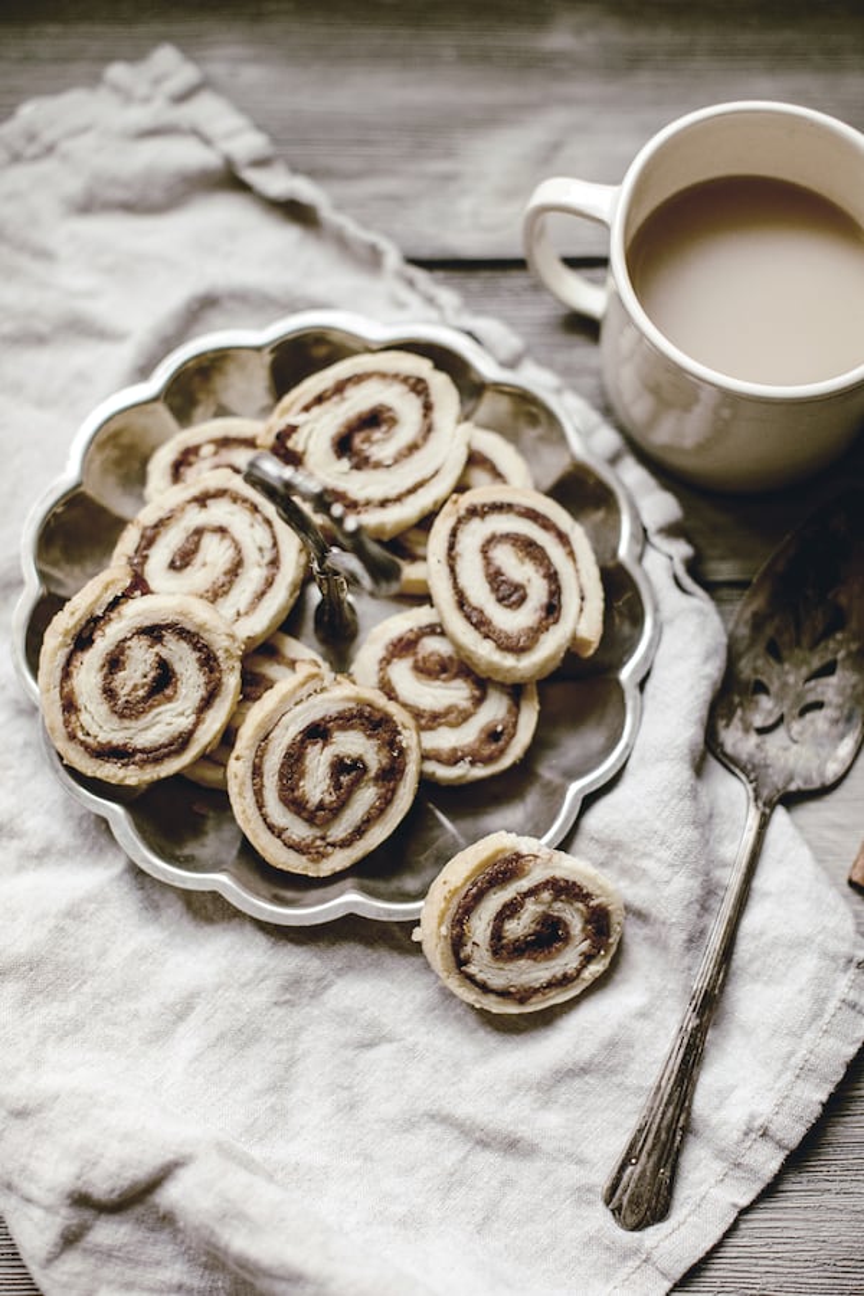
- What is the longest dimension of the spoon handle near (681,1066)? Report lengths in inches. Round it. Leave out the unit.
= 6
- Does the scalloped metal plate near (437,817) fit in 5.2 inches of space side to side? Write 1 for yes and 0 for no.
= 0
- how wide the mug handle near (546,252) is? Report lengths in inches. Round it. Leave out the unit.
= 1
